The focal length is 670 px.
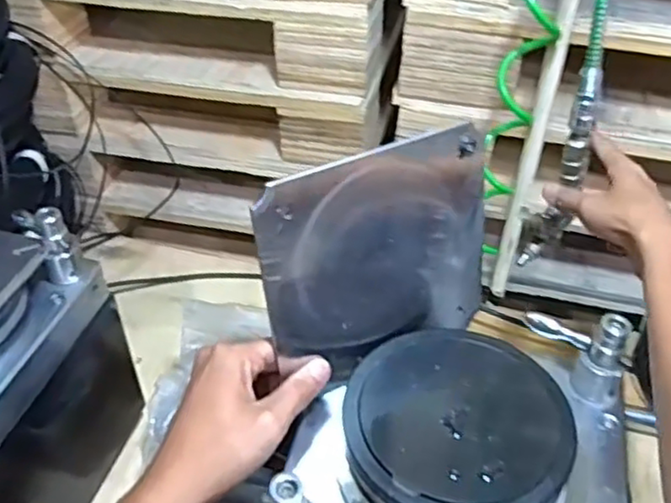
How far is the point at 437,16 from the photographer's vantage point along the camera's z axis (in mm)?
749

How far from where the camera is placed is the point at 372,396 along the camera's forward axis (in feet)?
1.463

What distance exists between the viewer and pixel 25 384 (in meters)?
0.518

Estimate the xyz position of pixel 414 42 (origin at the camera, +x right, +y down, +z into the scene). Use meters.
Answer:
(0.092, -0.242, 0.777)

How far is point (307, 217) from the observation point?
412mm

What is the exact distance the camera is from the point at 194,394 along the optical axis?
42.5 cm

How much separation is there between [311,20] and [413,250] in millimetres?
461

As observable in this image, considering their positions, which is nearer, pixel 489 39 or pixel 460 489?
pixel 460 489

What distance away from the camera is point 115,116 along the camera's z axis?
1.042 metres

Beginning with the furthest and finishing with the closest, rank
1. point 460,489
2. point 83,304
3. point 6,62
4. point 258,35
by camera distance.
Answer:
point 258,35
point 6,62
point 83,304
point 460,489

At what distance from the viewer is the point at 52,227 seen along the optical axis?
0.542 meters

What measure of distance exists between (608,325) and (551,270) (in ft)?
1.789

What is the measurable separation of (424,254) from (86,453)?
18.69 inches

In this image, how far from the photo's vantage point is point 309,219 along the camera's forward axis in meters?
0.414

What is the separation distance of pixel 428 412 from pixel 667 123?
1.801 ft

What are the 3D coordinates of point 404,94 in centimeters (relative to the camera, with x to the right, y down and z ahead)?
(8.6, -19.6, 83.8)

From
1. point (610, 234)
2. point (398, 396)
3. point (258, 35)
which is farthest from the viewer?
point (258, 35)

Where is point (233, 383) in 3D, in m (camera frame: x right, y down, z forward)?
(-0.064, 0.083, 0.421)

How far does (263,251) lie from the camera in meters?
0.405

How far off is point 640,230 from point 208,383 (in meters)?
0.310

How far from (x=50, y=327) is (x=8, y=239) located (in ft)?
0.295
